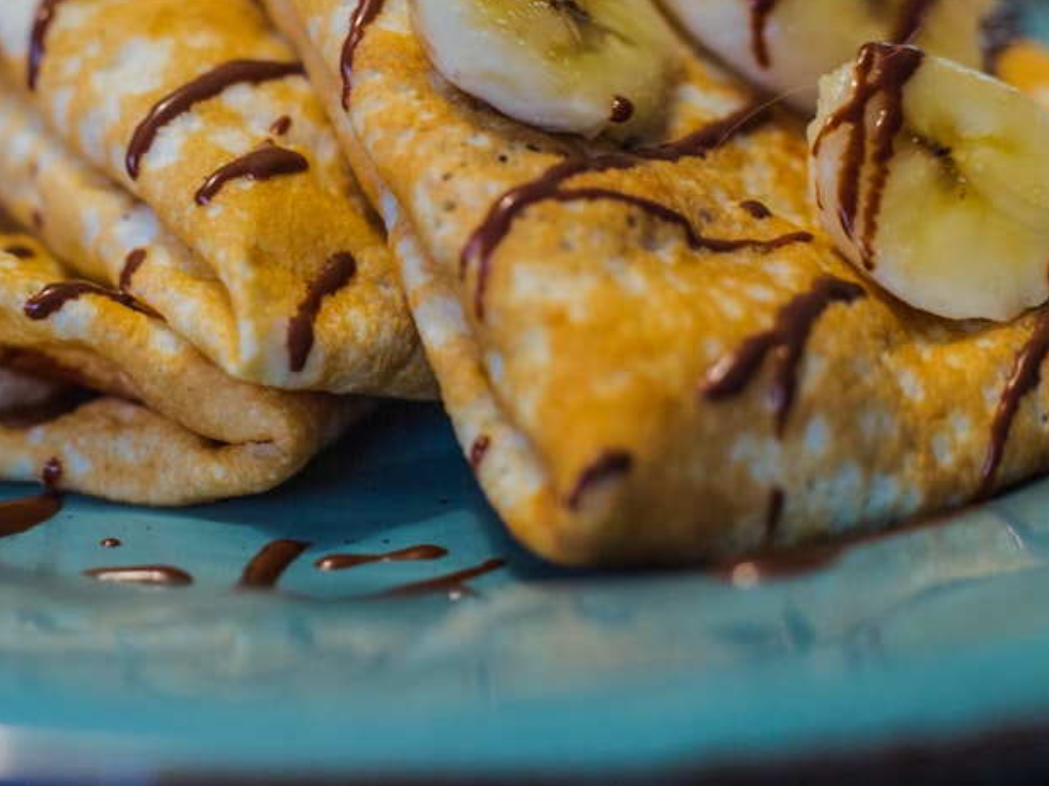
Question: How far does the camera sit from the crepe at x=96, y=92 (centimetres)?
Answer: 23.7 cm

